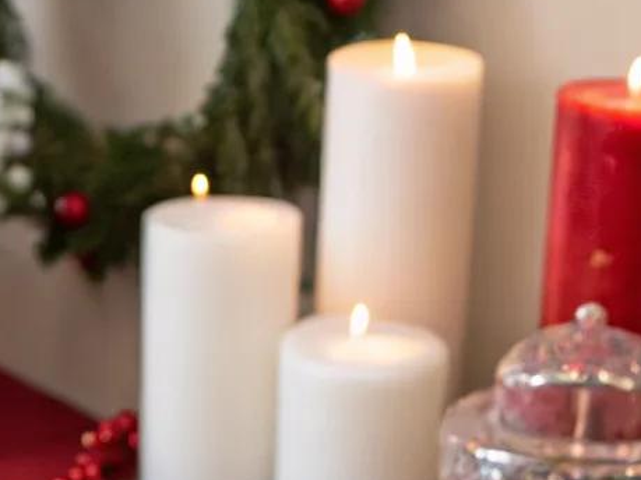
Point [453, 77] — depth? Round it. Tell me briefly.
=> Maybe 1.5m.
Give me the direct distance from point [113, 17] to point [453, 77]. Round it. Tell me briefly.
=> ~0.3m
I'd like the distance from the camera to the tall white candle at [398, 183]. Round it. Tell me briefly.
=> The camera is 1.5m from the tall white candle at [398, 183].
